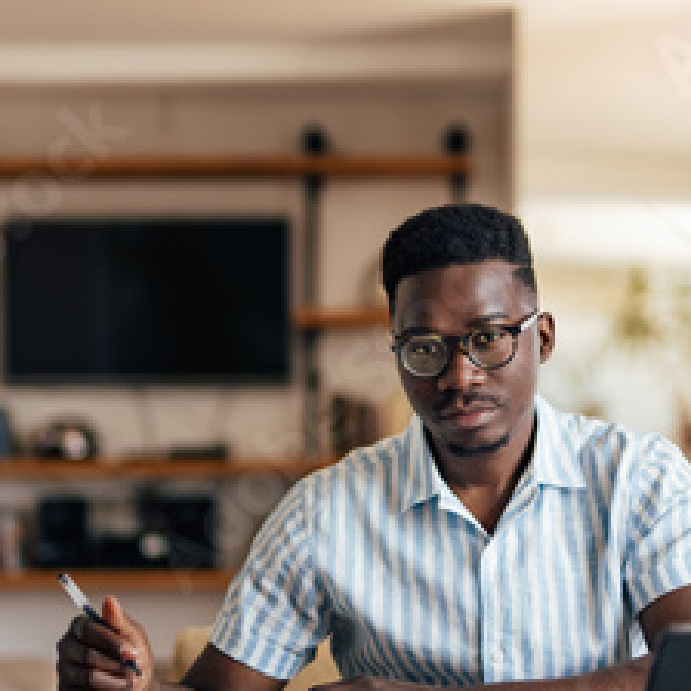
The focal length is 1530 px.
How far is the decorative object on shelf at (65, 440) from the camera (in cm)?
544.9
